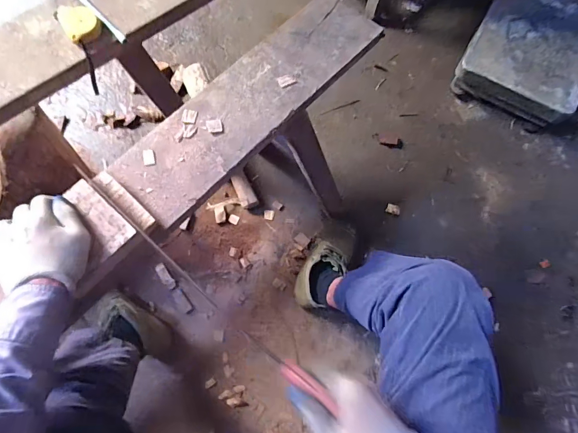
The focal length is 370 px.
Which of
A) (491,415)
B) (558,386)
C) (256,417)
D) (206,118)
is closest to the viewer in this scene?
(491,415)

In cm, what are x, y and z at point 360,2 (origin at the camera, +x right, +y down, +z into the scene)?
(23.0, -70.6, 121.3)

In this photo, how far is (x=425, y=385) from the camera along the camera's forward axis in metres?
0.447

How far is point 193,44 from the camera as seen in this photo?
1.182 meters

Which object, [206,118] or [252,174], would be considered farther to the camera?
[252,174]

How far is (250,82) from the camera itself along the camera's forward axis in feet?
1.876

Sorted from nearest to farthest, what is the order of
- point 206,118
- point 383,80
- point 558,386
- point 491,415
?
point 491,415
point 206,118
point 558,386
point 383,80

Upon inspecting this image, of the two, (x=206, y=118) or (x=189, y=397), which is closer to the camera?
(x=206, y=118)

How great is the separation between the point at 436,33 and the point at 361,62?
0.940ft

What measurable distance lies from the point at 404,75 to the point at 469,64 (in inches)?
7.39

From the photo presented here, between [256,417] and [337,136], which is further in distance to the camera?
[337,136]

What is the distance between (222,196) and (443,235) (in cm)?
61.6

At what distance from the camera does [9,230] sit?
1.394 feet

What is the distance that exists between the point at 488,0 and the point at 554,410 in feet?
3.873

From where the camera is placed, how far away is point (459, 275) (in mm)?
486

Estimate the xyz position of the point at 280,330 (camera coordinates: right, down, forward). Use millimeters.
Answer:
(-23, 275, 900)

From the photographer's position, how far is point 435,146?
1053 millimetres

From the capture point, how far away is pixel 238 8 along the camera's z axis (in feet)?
4.029

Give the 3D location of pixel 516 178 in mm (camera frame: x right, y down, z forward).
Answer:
(691, -117, 1163)

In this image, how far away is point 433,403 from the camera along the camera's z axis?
17.17 inches

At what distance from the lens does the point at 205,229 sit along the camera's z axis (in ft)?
3.204

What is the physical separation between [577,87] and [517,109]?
14.1 cm

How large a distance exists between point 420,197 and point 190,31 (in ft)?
2.942
